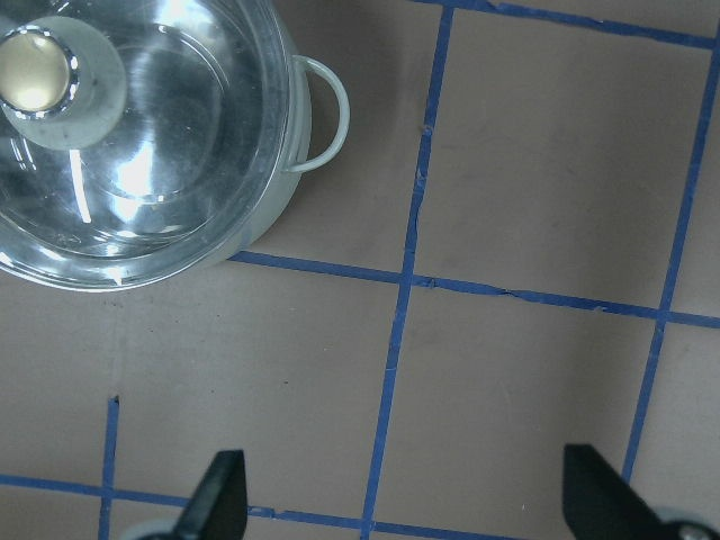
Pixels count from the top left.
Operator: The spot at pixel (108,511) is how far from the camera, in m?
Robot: approx. 0.490 meters
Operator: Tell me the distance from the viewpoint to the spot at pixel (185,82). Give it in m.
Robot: approx. 0.388 meters
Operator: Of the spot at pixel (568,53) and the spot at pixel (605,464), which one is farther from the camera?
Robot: the spot at pixel (568,53)
